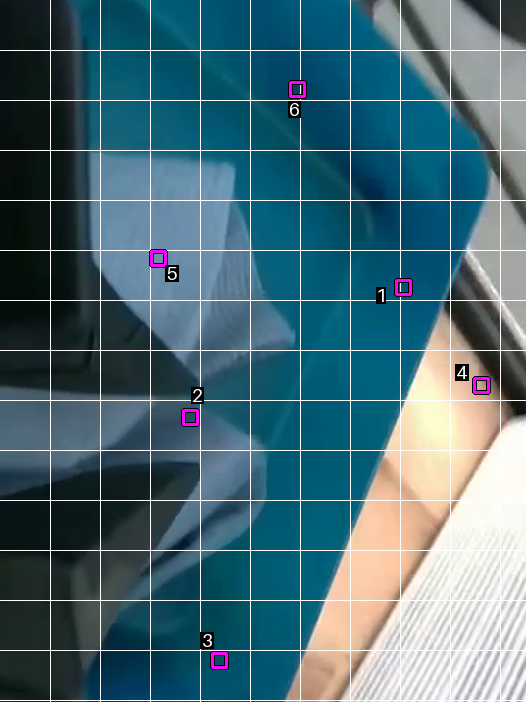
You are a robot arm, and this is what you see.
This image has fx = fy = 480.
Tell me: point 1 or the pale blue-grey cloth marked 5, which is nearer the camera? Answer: pale blue-grey cloth marked 5
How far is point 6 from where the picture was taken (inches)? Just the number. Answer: 8.9
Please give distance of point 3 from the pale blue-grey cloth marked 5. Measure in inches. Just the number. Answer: 6.1
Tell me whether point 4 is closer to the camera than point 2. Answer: No
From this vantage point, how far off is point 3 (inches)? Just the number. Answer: 6.6
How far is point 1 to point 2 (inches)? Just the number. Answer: 4.4
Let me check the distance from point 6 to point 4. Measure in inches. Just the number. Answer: 8.0
